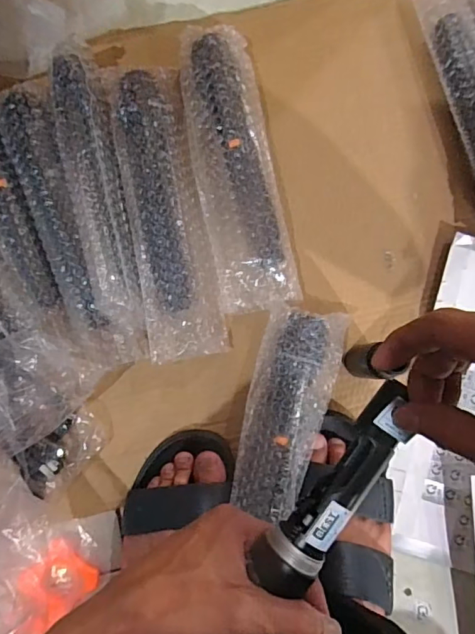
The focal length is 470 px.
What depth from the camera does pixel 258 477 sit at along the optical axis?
0.424m

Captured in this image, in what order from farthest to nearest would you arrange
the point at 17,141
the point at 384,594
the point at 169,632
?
the point at 17,141 → the point at 384,594 → the point at 169,632

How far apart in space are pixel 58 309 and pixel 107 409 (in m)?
0.110

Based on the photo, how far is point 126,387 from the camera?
48.1cm

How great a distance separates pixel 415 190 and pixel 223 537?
0.411m

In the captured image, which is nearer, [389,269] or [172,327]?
[172,327]

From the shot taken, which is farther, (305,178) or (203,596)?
(305,178)

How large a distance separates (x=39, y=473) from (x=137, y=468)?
9.2cm

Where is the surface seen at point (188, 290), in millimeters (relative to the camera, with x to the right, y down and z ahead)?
(-47, -26, 453)

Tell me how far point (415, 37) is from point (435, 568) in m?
0.557

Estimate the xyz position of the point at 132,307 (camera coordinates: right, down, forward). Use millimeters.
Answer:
(-96, -9, 431)

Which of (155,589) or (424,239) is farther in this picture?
(424,239)

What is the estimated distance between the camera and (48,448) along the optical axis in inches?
17.50

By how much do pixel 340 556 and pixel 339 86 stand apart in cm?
47.8

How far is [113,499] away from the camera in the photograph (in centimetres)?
47.3

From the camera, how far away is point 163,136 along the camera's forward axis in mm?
466

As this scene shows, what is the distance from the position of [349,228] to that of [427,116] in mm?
149

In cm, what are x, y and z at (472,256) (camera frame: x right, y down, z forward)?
(24.2, -6.2, 48.5)

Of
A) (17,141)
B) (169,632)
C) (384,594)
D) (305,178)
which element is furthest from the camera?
(305,178)

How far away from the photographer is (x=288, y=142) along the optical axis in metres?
0.515

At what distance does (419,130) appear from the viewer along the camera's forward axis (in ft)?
1.682

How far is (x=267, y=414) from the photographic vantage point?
43.6 centimetres

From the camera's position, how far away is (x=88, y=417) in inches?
18.43
